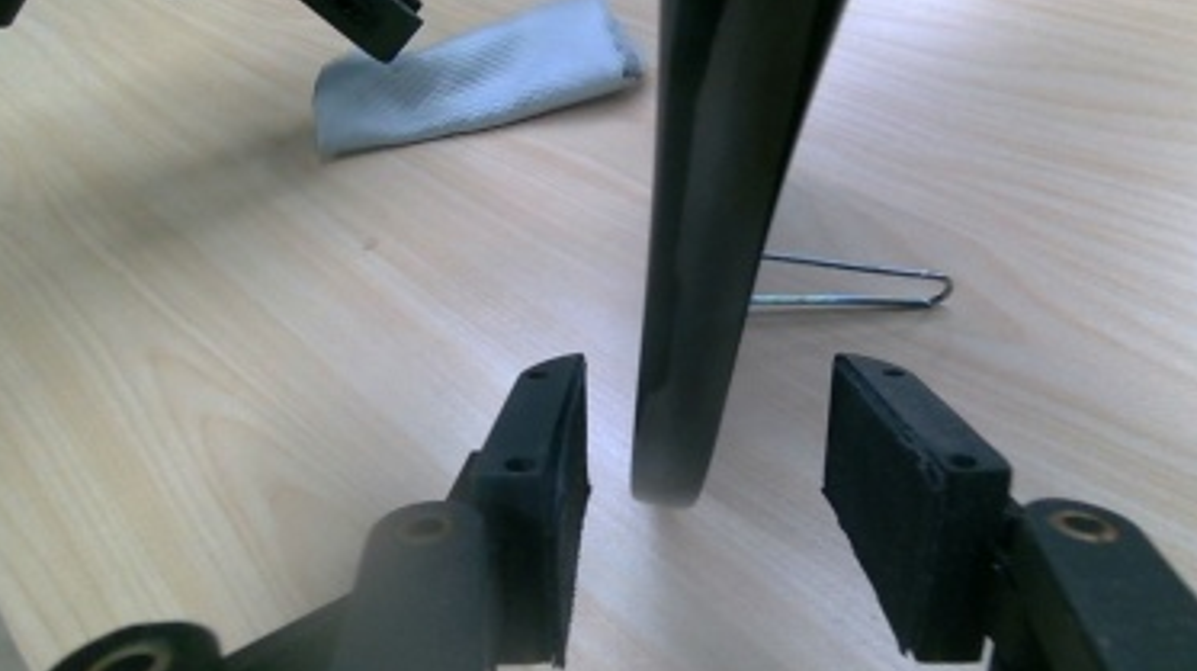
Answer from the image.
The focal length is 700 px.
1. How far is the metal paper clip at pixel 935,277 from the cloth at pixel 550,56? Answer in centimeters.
17.8cm
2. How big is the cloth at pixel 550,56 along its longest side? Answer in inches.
5.2in
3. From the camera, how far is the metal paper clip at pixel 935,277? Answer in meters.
0.217m
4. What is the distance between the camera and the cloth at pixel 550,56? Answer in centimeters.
28.7cm
